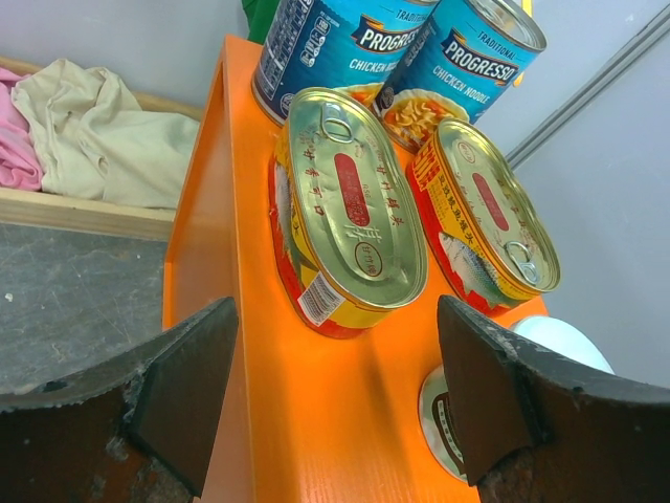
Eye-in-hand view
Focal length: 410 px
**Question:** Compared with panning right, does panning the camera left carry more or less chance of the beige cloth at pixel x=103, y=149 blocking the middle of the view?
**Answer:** more

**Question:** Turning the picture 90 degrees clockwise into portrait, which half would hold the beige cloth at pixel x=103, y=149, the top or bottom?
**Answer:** top

